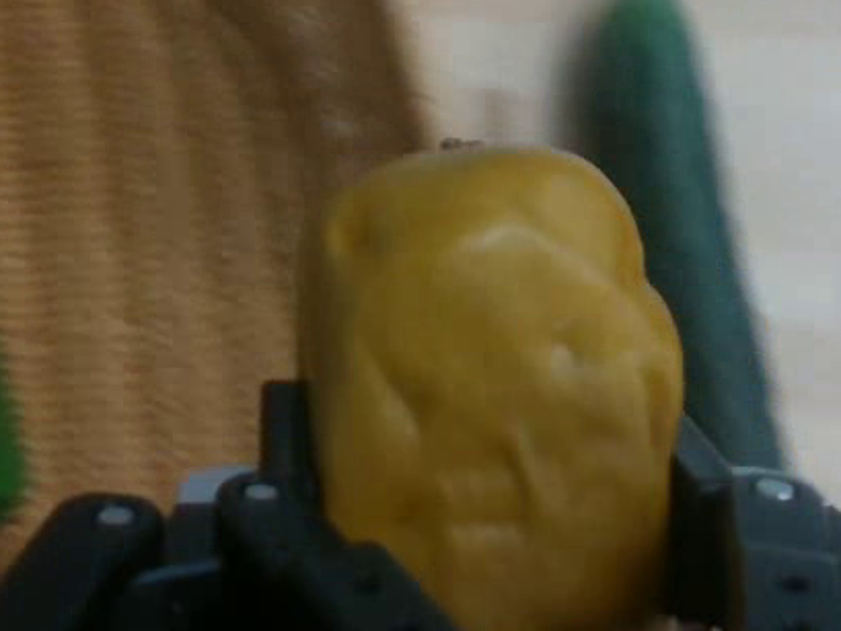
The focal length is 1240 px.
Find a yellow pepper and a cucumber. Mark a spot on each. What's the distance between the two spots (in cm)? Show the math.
Yellow pepper: pixel (490, 348), depth ≈ 14.1 cm
Cucumber: pixel (646, 122), depth ≈ 38.6 cm
Difference across the image ≈ 10.4 cm
Depth difference = 38.6 - 14.1 = 24.5 cm
Distance = sqrt(difference across the image^2 + depth difference^2) = sqrt(10.4^2 + 24.5^2) = 26.6 cm
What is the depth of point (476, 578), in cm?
14.1
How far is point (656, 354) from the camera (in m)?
0.146
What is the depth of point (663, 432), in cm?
14.7
